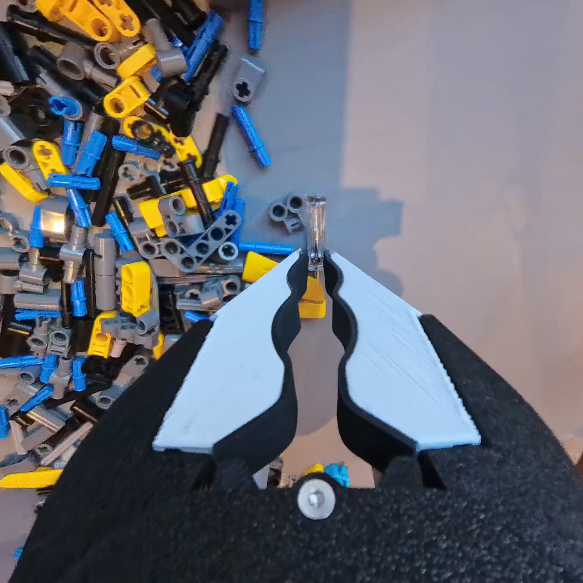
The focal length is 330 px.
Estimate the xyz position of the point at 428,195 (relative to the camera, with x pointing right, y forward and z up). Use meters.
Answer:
(0.065, 0.147, 0.045)

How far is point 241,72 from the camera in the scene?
0.118 meters

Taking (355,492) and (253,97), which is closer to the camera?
(355,492)

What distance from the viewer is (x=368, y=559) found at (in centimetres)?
4.5

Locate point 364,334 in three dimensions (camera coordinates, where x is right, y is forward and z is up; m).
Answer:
(0.021, 0.089, -0.012)

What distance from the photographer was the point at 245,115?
0.410 ft

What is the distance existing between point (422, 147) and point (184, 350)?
126 millimetres

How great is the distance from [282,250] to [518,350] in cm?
16.1

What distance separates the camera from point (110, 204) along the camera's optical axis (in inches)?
5.41

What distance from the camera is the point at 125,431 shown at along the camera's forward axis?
0.069 meters

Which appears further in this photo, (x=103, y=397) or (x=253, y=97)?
(x=103, y=397)

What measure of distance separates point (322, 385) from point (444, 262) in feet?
0.311

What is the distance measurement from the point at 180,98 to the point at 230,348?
0.290ft

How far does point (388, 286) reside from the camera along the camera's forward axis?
0.166 meters

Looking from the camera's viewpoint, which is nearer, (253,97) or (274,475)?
(253,97)

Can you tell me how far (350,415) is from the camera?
7.1 centimetres

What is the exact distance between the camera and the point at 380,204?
0.148 metres
